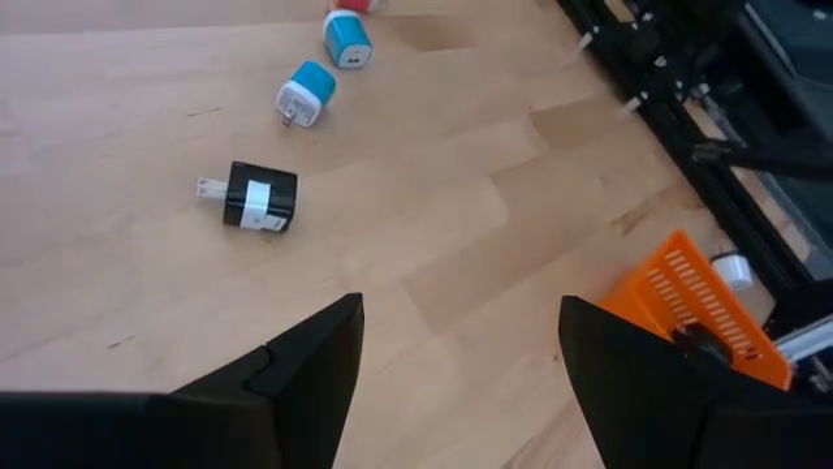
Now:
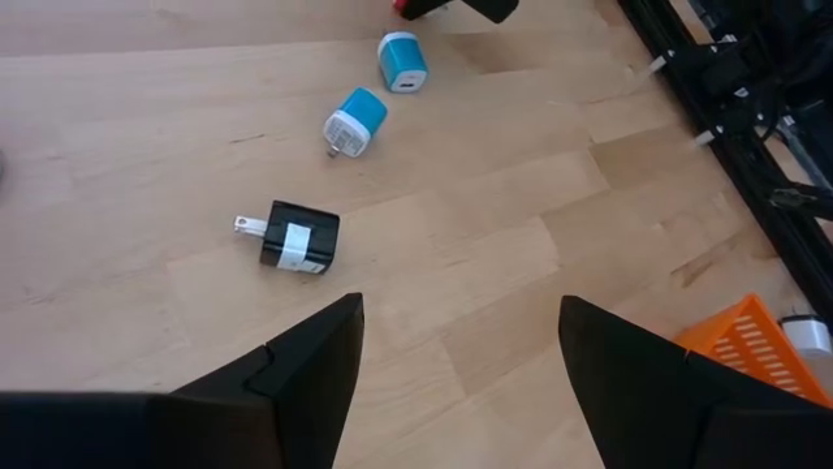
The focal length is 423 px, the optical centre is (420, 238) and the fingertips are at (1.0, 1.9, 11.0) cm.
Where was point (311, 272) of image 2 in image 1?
[274, 230]
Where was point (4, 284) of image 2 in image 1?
out of view
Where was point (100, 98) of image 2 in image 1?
[52, 75]
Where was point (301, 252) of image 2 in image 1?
[262, 207]
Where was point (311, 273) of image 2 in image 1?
[274, 231]
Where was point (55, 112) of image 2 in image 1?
[6, 89]
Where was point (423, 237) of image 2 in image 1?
[381, 197]
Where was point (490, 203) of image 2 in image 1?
[441, 166]
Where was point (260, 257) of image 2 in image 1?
[223, 218]
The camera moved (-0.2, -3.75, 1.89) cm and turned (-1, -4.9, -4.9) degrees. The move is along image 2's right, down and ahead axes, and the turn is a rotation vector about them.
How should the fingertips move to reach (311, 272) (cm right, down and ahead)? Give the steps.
Same point in image 1: (274, 230)
Lens distortion: small
With the camera's turn undone = (274, 230) rotated by (1, 4.9, 4.9) degrees = (315, 212)
Parallax in y = 212 − 272 = -60 px
Pixels from centre = 212 − 238 = -26 px
Depth = (focal length × move down − pixels from centre × move ahead) ÷ parallax = (423 × (-3.75) − (-26) × 1.89) ÷ (-60) = (-1586.25 − (-49.14)) ÷ (-60) = -1537.11 ÷ (-60) = 25.6 cm
Right of the camera = (x − centre x) × depth ÷ focal length = (311 − 420) × 25.6 ÷ 423 = -6.6 cm
Down from the camera = (y − centre y) × depth ÷ focal length = (272 − 238) × 25.6 ÷ 423 = 2.1 cm
From the fingertips = (right, down, depth) − fingertips = (-6.6, 2.1, 25.6) − (1.0, 1.9, 11.0) = (-7.6, 0.2, 14.6) cm
Between the fingers? no
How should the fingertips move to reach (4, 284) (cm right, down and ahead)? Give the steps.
Same point in image 1: out of view, so can't triangulate
Depth ≈ 19.9 cm
Right of the camera ≈ -19.8 cm
Down from the camera ≈ 2.2 cm
From the fingertips = (right, down, depth) − fingertips = (-19.8, 2.2, 19.9) − (1.0, 1.9, 11.0) = (-20.8, 0.3, 8.9) cm
Between the fingers? no
